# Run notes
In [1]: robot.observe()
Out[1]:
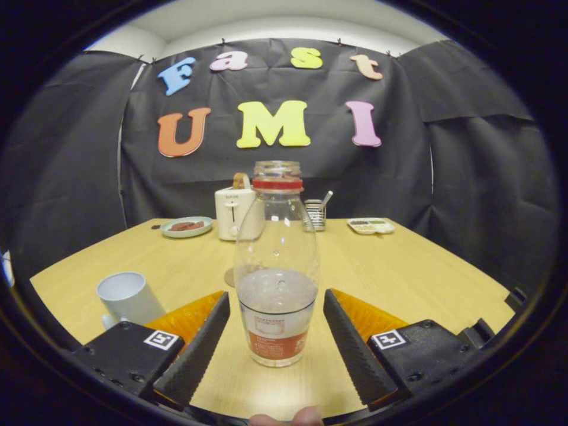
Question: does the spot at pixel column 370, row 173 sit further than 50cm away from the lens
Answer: yes

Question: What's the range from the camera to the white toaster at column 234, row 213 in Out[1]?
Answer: roughly 53.9cm

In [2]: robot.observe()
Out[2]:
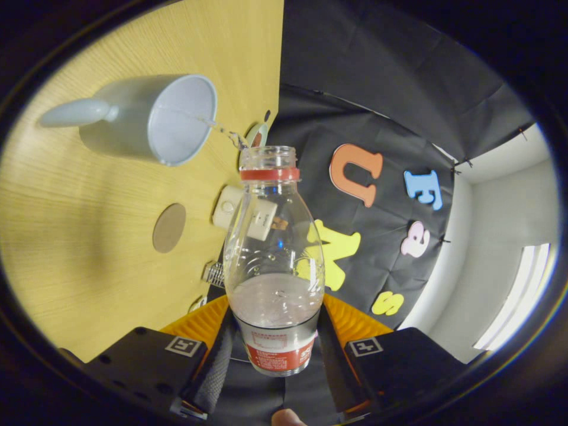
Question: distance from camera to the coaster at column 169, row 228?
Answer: roughly 36.0cm

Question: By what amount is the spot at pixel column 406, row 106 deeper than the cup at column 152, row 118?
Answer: roughly 71.1cm

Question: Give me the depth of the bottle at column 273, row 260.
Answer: roughly 9.3cm

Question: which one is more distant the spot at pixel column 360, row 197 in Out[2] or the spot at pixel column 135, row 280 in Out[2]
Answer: the spot at pixel column 360, row 197 in Out[2]

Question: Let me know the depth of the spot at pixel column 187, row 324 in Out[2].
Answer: roughly 8.3cm

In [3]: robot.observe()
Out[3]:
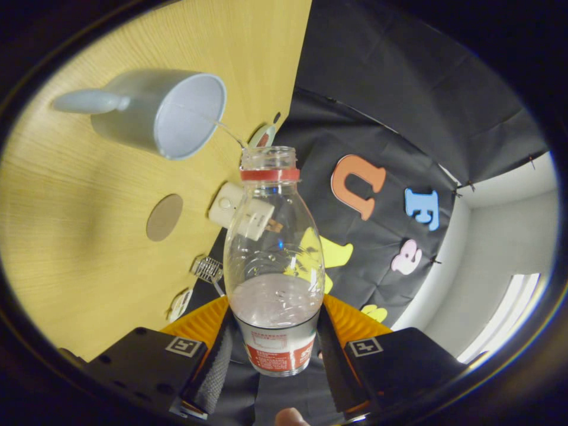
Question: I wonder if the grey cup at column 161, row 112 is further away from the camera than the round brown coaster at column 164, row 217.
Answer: no

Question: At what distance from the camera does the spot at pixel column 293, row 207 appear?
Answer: roughly 10.2cm

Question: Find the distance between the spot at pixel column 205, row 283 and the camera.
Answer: roughly 82.4cm

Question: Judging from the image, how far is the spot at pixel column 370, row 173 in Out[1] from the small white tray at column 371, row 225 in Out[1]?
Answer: roughly 35.7cm

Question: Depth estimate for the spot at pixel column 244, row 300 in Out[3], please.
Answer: roughly 9.8cm

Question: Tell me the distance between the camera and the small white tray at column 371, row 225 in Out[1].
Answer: roughly 62.9cm

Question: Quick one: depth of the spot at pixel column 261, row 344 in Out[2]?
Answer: roughly 9.3cm

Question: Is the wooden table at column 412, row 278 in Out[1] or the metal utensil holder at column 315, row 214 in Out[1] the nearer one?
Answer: the wooden table

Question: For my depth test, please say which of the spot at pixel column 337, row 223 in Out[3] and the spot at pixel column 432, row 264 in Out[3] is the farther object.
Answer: the spot at pixel column 432, row 264 in Out[3]

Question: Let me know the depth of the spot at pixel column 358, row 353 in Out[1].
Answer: roughly 6.4cm

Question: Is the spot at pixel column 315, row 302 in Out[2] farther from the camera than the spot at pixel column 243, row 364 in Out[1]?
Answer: no

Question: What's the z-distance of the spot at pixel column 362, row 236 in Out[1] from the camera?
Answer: roughly 57.1cm

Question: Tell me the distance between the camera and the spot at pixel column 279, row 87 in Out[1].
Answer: roughly 81.3cm

